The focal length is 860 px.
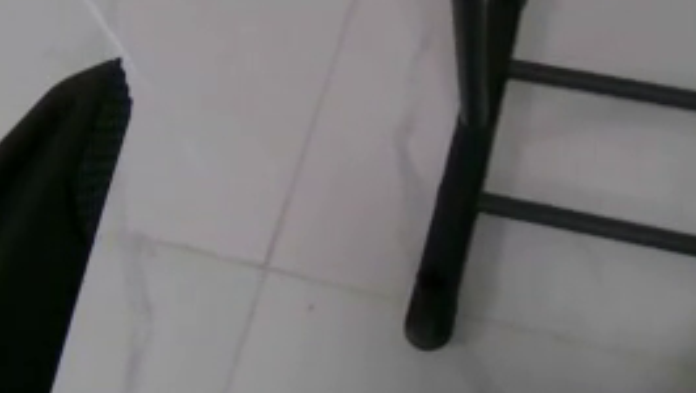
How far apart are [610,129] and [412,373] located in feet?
0.958

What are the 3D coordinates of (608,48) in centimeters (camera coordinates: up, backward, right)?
(14.8, -82.7, 26.0)

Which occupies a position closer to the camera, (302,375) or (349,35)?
(302,375)

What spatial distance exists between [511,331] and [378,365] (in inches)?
4.65

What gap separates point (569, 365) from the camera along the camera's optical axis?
2.384ft

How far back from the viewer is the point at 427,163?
0.809 meters

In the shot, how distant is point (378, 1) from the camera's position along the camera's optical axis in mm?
882

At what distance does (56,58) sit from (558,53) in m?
0.522

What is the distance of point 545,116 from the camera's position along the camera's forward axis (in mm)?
808

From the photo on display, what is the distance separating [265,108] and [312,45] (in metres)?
0.084

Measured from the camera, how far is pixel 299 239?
2.623 ft

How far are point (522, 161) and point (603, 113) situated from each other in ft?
0.301

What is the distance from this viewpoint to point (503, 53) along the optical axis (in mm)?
825

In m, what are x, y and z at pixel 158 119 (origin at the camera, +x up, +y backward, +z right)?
(0.080, -0.864, -0.190)

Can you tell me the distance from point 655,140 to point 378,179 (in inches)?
10.34

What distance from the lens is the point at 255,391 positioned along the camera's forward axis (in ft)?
2.480

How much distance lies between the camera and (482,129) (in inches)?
30.81

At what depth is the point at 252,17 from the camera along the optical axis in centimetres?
89.6

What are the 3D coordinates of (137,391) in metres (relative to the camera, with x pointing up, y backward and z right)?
(-0.168, -0.770, -0.182)

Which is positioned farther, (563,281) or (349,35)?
(349,35)
